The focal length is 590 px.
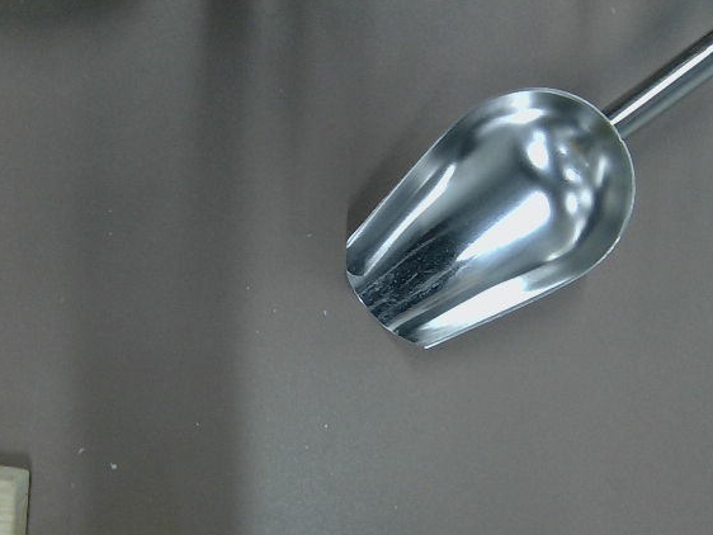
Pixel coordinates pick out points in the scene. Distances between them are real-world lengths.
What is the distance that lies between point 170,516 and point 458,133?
0.257 m

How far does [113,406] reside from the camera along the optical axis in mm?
318

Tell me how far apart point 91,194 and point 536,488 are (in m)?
0.293

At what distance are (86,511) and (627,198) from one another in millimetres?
327

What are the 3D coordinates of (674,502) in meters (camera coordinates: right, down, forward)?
(0.184, 0.136, 0.335)

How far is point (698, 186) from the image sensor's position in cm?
32.4

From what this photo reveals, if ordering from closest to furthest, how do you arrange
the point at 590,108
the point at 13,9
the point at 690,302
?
the point at 590,108 → the point at 13,9 → the point at 690,302

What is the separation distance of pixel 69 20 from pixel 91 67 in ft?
0.086

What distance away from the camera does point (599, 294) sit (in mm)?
326

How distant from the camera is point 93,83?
0.307m

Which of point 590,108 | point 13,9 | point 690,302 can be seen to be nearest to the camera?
point 590,108

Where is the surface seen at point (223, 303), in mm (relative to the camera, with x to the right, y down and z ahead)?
(-72, 20, 317)

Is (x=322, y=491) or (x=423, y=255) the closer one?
(x=423, y=255)

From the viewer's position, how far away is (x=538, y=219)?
11.76 inches

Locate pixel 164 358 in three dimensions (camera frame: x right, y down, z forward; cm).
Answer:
(-10.4, 4.9, 31.7)

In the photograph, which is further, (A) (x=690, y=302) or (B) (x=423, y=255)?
(A) (x=690, y=302)

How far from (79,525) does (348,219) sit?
224 mm

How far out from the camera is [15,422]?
0.316 m

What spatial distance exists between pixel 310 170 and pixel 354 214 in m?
0.033

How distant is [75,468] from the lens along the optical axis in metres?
0.319

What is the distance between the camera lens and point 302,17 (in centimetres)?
30.9

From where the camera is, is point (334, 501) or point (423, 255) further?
point (334, 501)

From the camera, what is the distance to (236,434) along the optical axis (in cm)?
32.2
